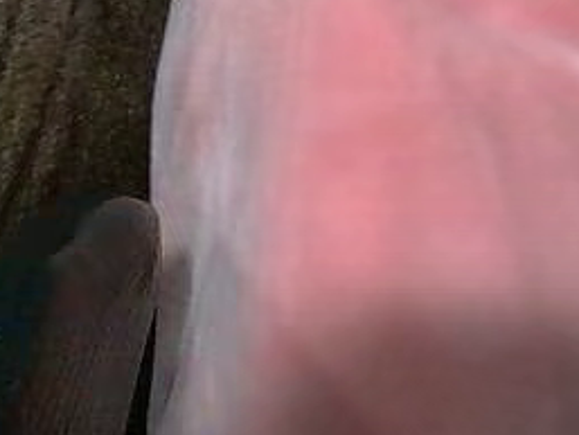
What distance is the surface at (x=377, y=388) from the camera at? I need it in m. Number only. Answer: 0.097
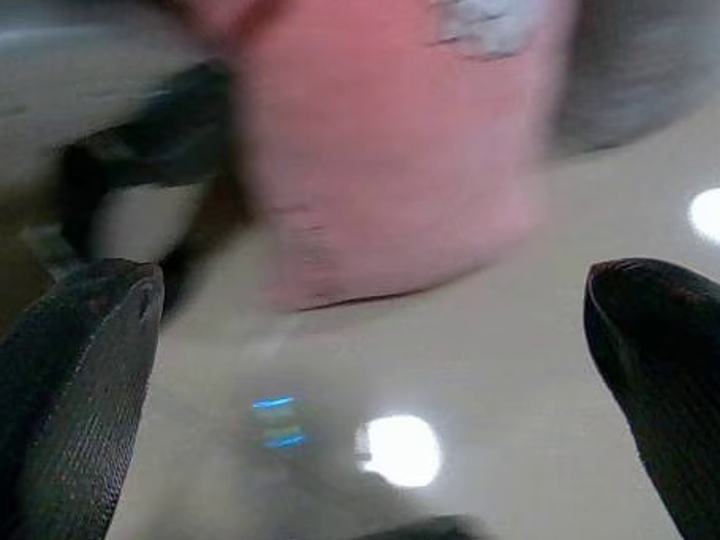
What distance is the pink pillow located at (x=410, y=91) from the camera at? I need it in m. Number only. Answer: 0.402
